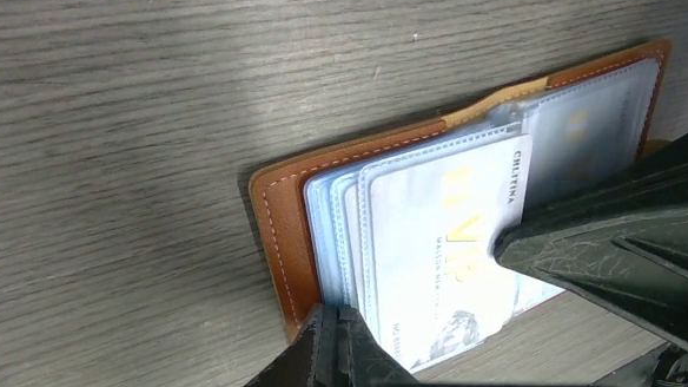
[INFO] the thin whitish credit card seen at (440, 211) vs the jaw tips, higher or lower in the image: higher
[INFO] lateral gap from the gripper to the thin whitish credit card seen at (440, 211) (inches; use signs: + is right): +1.3
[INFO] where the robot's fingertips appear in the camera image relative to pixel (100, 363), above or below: above
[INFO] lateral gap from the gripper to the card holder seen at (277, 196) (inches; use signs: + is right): -0.6
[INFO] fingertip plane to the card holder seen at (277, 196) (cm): 0.8
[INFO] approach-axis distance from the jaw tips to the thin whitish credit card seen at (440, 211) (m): 0.018
